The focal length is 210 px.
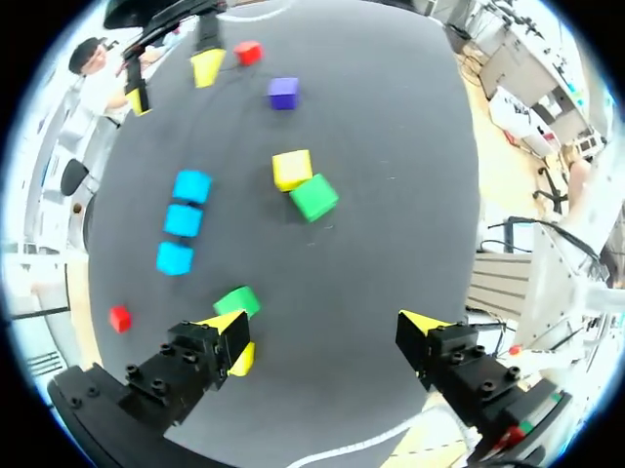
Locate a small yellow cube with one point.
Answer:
(242, 362)

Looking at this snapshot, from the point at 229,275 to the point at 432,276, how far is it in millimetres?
226

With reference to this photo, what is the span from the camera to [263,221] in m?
0.212

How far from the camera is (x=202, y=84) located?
125 mm

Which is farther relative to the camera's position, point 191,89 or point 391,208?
point 191,89

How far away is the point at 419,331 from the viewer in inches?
3.07

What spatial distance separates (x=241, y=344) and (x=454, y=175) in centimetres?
27.4

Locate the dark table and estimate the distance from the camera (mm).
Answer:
[391,146], 212 mm

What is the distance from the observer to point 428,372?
0.208 feet

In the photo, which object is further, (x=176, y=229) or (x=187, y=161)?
(x=187, y=161)

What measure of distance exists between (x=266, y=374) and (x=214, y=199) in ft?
0.717

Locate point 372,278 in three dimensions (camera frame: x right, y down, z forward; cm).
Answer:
(5.2, 4.1, 20.5)

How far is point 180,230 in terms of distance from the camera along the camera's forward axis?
0.184 metres

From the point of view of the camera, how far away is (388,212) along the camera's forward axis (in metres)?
0.209

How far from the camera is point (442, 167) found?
0.209 meters

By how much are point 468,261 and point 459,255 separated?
0.66 inches

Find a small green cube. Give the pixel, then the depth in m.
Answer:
(236, 301), 0.178 m

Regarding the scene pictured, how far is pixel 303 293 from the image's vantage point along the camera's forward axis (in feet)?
0.676

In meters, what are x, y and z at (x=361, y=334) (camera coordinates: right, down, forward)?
(0.043, 0.104, 0.202)
